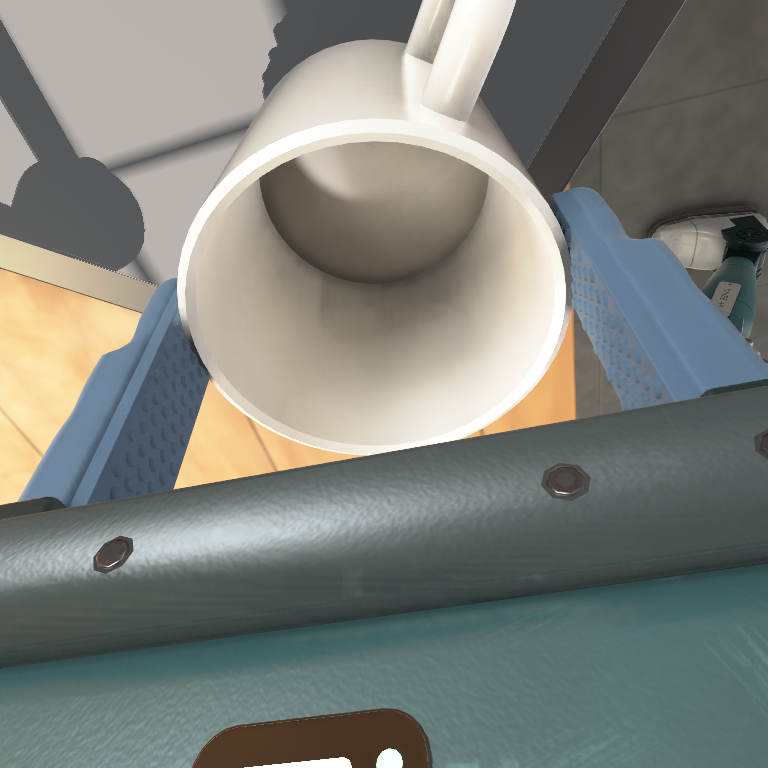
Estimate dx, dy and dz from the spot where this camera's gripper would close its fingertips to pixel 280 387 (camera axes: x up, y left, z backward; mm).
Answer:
(-30, 27, -15)

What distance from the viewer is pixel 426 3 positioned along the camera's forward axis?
0.495 ft

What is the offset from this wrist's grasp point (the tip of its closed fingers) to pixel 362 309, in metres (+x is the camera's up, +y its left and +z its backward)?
(-0.002, 0.005, -0.062)

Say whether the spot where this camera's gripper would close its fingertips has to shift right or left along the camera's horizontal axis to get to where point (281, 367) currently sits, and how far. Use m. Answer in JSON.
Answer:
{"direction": "left", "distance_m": 0.027}

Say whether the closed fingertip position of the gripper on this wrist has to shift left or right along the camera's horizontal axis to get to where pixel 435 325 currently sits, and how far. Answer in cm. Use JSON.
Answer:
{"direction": "right", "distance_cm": 2.0}

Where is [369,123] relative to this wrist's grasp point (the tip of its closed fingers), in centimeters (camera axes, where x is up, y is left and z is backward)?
(1.9, 0.0, 4.2)

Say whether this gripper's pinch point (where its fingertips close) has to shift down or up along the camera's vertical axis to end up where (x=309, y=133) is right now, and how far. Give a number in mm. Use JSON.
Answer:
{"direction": "up", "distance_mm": 17}

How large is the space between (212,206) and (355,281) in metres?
0.111

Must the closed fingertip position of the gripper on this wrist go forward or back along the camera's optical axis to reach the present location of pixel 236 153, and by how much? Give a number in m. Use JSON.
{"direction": "back", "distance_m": 0.020}

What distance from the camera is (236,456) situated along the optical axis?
14.03 inches

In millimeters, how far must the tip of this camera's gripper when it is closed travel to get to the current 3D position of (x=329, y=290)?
68

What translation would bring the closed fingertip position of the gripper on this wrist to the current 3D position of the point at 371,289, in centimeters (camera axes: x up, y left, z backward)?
(0.7, 0.2, -7.3)

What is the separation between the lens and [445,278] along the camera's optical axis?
0.693 ft

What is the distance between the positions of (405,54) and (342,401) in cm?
9.8

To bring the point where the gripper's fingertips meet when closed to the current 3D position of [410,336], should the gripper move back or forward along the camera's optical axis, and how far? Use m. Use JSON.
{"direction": "forward", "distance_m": 0.048}

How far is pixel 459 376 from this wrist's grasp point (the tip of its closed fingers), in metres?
0.043

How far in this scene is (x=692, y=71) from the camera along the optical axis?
0.916 meters

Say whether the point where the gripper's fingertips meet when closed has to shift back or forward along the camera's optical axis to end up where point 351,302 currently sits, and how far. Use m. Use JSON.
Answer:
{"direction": "forward", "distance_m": 0.064}

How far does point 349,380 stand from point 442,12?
0.103 meters

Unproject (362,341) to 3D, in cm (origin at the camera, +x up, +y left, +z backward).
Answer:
(1.4, 0.7, -19.8)
